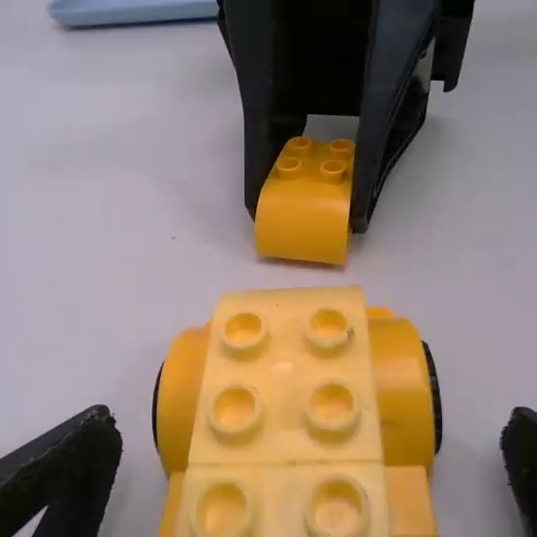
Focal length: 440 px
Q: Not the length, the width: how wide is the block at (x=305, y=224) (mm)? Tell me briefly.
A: I'd say 31 mm.
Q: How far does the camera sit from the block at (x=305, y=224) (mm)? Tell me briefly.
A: Roughly 148 mm.
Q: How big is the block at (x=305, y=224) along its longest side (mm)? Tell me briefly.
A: Best guess, 48 mm.
